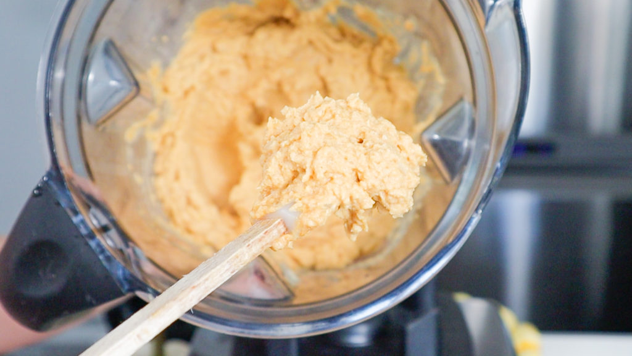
the scoop of hummus at (336, 166) depth value: 30.2 cm.
width of the scoop of hummus at (336, 166) in scene: 6.0 cm.
